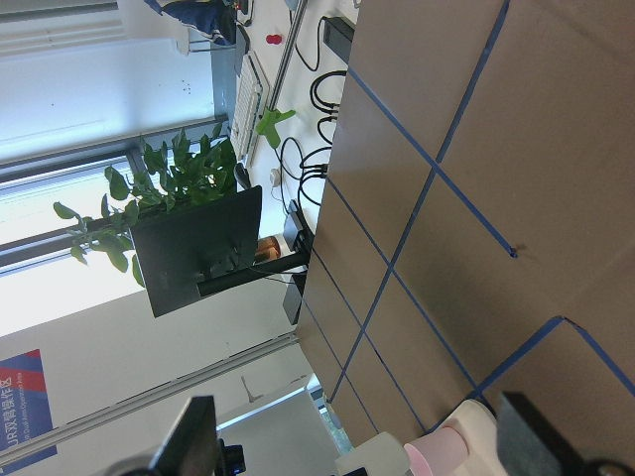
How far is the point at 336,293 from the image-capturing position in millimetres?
1064

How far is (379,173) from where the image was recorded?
29.50 inches

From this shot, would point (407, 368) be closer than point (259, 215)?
Yes

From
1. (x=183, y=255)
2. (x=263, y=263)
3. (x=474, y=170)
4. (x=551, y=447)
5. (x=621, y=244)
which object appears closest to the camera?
(x=551, y=447)

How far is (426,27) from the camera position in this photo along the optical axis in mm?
557

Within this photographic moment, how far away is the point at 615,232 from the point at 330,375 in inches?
38.79

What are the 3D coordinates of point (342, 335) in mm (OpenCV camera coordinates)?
(56, 236, 1114)

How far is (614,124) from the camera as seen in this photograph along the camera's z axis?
0.395 m

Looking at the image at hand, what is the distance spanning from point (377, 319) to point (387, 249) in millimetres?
187

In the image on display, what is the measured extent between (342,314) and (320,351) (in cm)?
27.2

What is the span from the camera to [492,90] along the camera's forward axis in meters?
0.498

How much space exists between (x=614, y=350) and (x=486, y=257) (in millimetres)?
175

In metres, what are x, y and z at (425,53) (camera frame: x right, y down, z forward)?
(0.131, -0.230, 0.572)

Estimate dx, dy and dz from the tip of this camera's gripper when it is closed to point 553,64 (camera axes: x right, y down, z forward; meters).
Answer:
(0.205, -0.219, 0.268)

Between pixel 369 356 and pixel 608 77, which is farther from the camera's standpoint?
pixel 369 356

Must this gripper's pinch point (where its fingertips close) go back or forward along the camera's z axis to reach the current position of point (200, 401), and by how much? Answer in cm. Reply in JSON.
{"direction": "back", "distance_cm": 2.2}

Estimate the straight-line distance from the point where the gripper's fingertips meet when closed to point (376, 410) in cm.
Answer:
98.0

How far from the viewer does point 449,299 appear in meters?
0.686

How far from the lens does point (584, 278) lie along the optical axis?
1.534 ft

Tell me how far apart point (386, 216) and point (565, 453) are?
2.195 ft

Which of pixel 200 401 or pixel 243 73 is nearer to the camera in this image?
pixel 200 401

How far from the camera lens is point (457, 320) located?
0.684 meters

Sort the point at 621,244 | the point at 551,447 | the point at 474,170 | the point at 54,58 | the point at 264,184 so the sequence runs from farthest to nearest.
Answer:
the point at 54,58
the point at 264,184
the point at 474,170
the point at 621,244
the point at 551,447

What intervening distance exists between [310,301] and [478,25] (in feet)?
2.917

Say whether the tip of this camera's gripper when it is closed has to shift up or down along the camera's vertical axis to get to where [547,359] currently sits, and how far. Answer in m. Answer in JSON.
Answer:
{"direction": "down", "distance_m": 0.087}

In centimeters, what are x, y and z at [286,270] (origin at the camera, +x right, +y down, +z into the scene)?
(-9.4, 9.1, 129.8)

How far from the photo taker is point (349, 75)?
74.0cm
